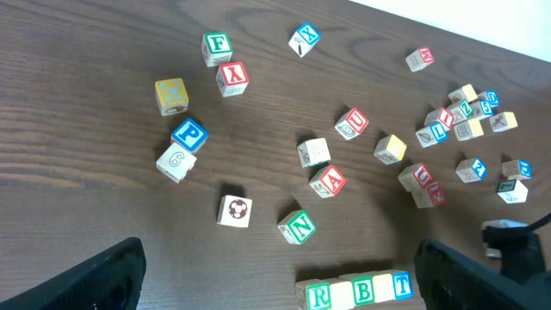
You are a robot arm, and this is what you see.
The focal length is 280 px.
If I'm looking through this camera, how far away is the yellow block seen at 170,91? Round it. Use a full sentence. Answer: The camera is separated from the yellow block seen at 170,91 by 31 centimetres.
Please work out how wide the pale block seen at 236,206 is. Round it. Use a full sentence. Answer: A gripper closing on the pale block seen at 236,206 needs an opening of about 3 centimetres.
From this photo, how wide is the blue-marked block seen at 190,134? Round it. Use a full sentence. Answer: A grasp on the blue-marked block seen at 190,134 requires a jaw opening of about 3 centimetres.
Tell me if the yellow block seen at 170,91 is wider than 2 centimetres. Answer: Yes.
Please report the distance between the lens and the pale block seen at 236,206. Round it. Use a full sentence. Answer: The camera is separated from the pale block seen at 236,206 by 30 centimetres.
Depth estimate for the blue-marked block seen at 190,134, please. Round it. Use a full sentence. Answer: The blue-marked block seen at 190,134 lies at roughly 31 centimetres from the camera.
